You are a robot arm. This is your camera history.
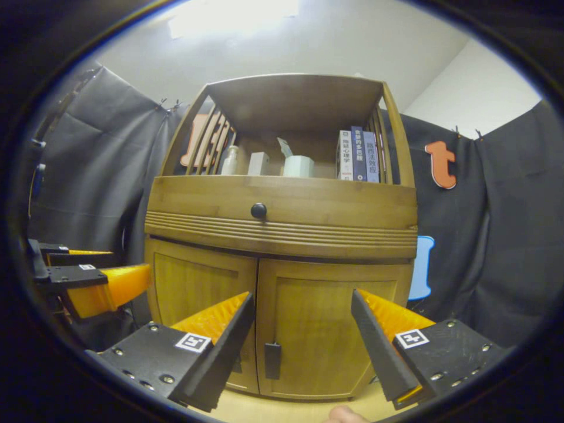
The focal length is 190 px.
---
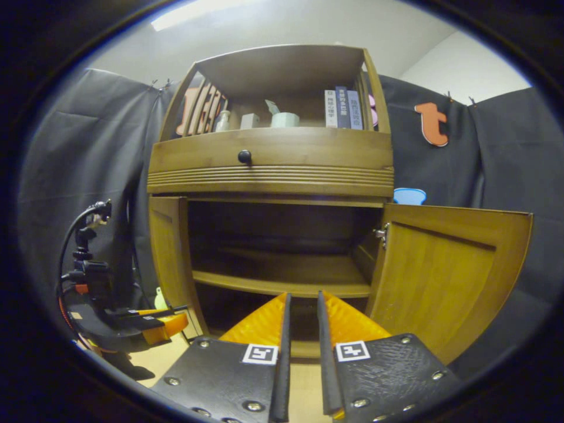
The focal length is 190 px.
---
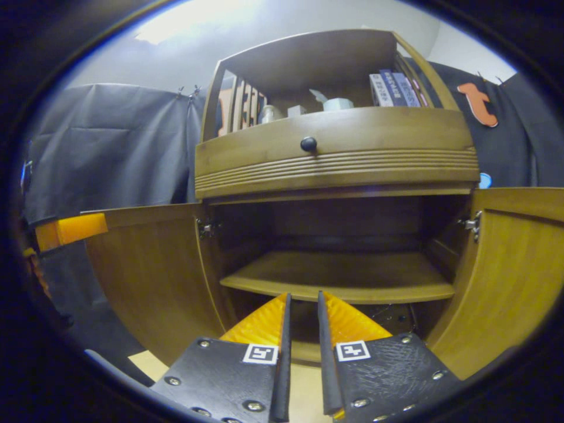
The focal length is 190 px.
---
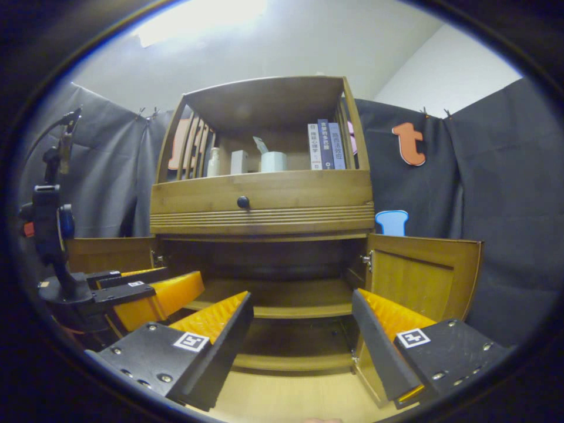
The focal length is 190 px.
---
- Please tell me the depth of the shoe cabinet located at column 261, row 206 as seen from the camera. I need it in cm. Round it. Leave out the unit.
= 39
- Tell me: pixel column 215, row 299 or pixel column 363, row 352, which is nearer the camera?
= pixel column 363, row 352
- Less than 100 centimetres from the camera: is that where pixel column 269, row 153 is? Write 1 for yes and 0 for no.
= 1
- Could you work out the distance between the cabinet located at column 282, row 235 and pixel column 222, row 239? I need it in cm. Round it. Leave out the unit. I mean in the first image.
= 10
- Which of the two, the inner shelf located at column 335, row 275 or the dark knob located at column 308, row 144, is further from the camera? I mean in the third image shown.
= inner shelf
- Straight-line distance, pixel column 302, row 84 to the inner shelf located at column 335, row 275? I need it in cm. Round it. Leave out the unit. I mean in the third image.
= 84
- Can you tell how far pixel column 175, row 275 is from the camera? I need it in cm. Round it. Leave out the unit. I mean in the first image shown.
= 33
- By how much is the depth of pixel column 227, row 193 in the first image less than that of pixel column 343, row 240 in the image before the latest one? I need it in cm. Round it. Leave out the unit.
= 32
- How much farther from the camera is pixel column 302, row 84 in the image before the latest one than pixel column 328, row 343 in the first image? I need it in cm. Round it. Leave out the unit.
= 39
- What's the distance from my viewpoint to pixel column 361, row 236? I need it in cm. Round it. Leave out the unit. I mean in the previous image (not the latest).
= 61
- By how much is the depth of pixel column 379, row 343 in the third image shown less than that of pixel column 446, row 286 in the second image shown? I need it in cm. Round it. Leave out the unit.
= 7
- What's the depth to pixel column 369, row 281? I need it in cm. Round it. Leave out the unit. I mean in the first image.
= 27
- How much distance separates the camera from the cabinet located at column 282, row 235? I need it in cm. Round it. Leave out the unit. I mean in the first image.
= 29
